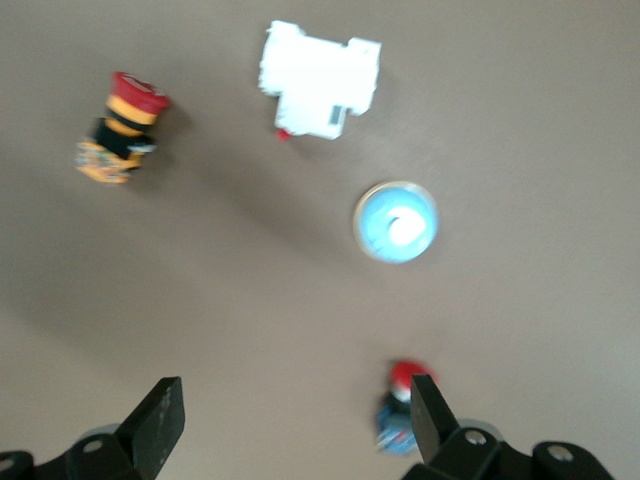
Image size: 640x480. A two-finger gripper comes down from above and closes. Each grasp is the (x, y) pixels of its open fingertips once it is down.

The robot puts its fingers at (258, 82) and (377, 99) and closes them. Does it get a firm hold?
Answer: Yes

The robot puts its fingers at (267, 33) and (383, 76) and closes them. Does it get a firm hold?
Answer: Yes

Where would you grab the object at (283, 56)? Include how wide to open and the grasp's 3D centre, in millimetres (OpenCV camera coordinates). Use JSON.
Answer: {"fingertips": [[260, 99], [380, 81]], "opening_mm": 90, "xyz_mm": [-2, -112, 288]}

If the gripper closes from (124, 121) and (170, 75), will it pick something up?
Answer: No

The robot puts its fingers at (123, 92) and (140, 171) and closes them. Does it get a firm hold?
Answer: No

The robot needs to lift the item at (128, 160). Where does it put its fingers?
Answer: [[97, 111], [166, 153]]

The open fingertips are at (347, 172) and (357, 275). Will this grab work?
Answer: No

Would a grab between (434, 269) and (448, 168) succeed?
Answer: No

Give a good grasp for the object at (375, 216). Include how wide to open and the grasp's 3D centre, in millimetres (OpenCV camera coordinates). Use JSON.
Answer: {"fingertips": [[355, 253], [433, 187]], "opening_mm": 79, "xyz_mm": [57, -16, 307]}

